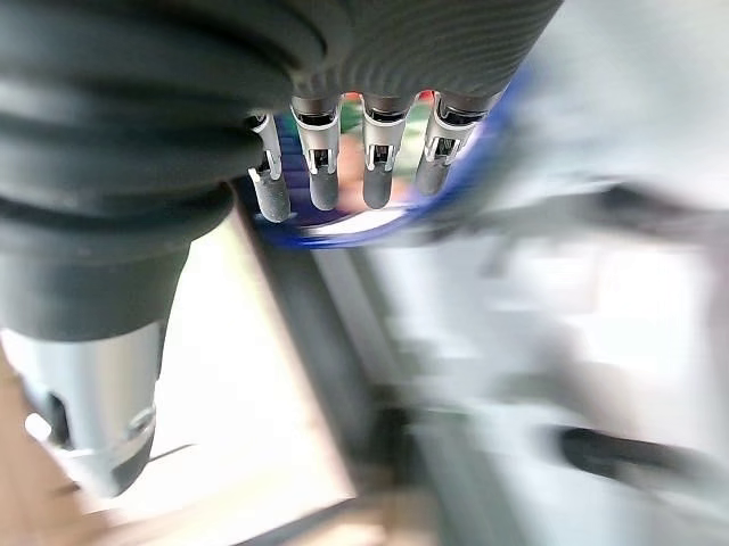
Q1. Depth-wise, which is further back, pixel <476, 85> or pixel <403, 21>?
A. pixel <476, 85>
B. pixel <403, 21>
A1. A

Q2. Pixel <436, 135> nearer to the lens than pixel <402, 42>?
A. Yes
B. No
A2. B

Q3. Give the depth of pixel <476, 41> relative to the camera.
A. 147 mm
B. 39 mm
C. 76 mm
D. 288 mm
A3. C

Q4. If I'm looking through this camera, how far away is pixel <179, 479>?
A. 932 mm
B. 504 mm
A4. B

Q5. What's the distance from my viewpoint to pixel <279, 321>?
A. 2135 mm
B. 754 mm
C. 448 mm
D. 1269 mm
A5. C

